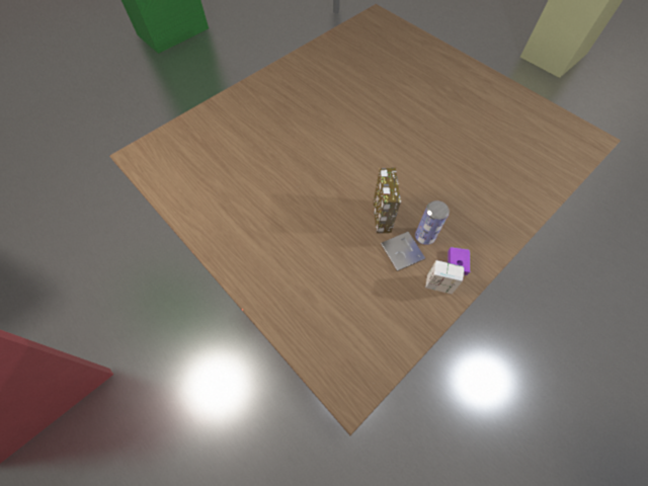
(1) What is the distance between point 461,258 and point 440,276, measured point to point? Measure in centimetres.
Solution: 12.2
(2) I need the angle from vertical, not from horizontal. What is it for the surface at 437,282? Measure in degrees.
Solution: 0
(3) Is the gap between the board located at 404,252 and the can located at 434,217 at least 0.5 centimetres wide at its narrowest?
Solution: Yep
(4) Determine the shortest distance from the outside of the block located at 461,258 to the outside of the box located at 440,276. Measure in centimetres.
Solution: 1.9
